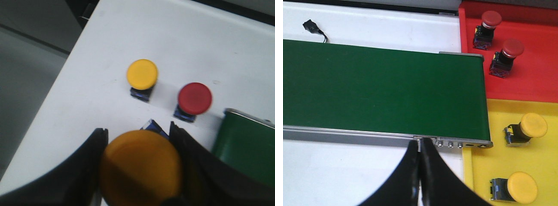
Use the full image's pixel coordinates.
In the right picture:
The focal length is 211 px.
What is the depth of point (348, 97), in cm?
31.8
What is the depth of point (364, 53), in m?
0.356
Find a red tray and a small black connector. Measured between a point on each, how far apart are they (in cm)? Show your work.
Red tray: pixel (532, 60), depth ~ 45.9 cm
Small black connector: pixel (312, 27), depth ~ 45.1 cm
Gap across the image ~ 47.4 cm
Depth gap = 45.9 - 45.1 = 0.8 cm
Straight-line distance = sqrt(gap across the image**2 + depth gap**2) = sqrt(47.4**2 + 0.8**2) = 47.4 cm
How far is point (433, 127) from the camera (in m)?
0.305
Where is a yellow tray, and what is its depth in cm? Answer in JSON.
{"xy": [498, 171], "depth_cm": 34.5}
